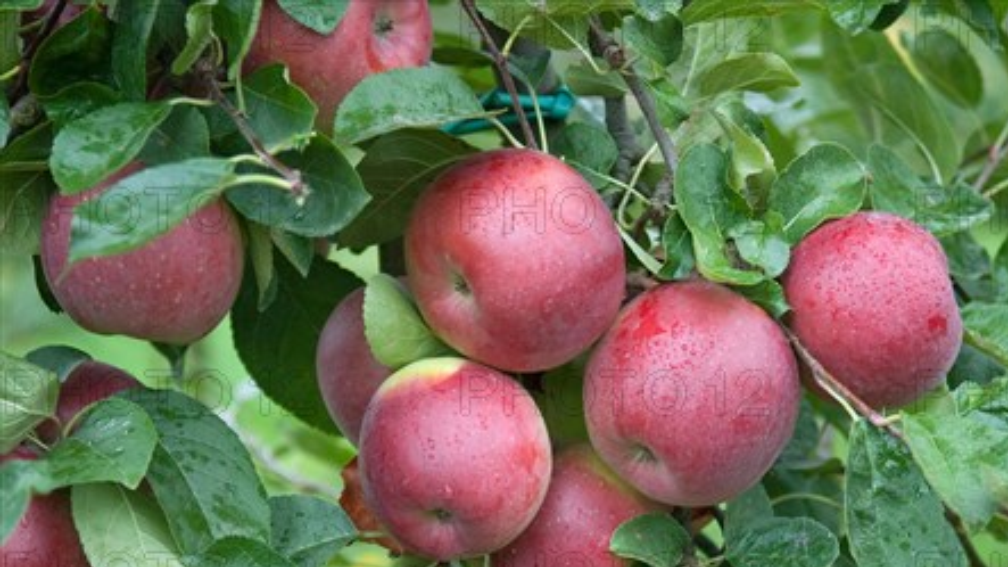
does the camera sit more than 2000 mm from the ripe red apple @ (515, 260)
Write 1 for yes and 0 for no.
0

Please tell me the depth of the spot at (201, 267) as seen from the camera. (Unit: millimetres) No need to be exact.
894 mm

Find the depth of the spot at (868, 347). (Unit: millimetres) No need to be exact.
899 mm

Find the depth of the spot at (463, 338). (Unit: millimetres) No need to be exact.
908 mm

distance from camera to the spot at (845, 374), in millimetres? No need to be exact.
909 mm

If I drew a straight line from the spot at (845, 374) to the ripe red apple @ (515, 260), how long would it be, in millimetres? No need to be exact.
114 mm

